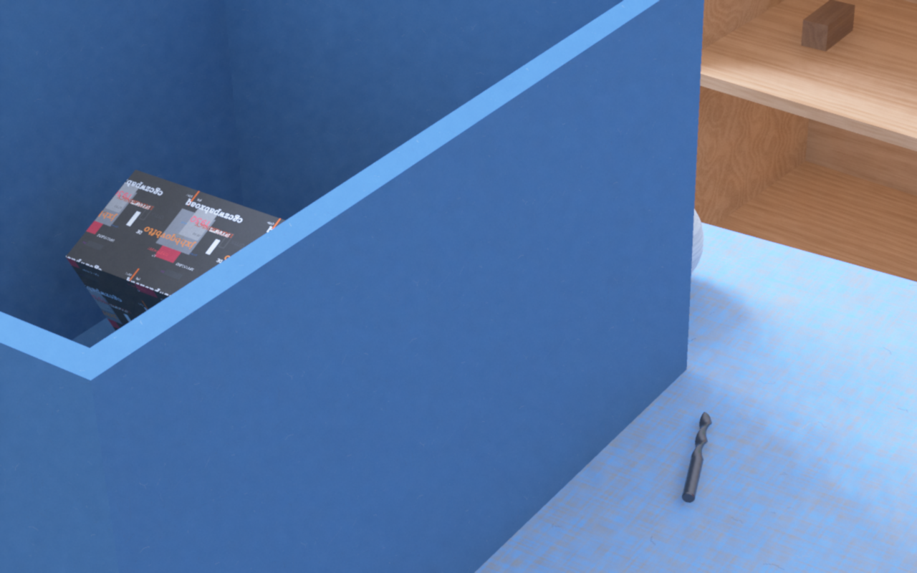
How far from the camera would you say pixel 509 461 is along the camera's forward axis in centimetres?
85.1

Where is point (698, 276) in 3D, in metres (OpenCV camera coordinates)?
(0.134, -0.006, 1.069)

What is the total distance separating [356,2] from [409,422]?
30.3 centimetres

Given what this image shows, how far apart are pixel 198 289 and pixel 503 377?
214 mm

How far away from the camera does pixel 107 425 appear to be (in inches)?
24.00

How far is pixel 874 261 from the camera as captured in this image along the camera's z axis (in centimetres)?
213.8

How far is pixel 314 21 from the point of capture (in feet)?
3.326

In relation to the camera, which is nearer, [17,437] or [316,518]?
[17,437]

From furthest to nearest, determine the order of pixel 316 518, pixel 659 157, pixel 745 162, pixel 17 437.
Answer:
pixel 745 162 → pixel 659 157 → pixel 316 518 → pixel 17 437

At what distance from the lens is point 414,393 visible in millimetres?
765

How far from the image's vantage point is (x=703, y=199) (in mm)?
2173

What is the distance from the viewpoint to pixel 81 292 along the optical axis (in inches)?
40.02

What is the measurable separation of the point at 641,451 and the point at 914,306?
8.03 inches

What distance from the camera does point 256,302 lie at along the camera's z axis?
2.158ft

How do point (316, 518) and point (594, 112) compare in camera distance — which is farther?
point (594, 112)

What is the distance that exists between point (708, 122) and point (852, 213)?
0.769 feet

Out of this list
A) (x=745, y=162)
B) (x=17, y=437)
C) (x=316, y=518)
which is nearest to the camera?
(x=17, y=437)

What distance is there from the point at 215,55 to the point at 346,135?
3.43 inches

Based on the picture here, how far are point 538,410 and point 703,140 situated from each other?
1309 mm

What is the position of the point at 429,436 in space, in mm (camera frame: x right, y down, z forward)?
(-12, 62, 785)

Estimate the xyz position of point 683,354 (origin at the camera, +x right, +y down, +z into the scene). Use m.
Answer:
(0.115, 0.035, 0.979)

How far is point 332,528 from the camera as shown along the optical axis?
0.742 metres

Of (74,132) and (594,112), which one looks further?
(74,132)
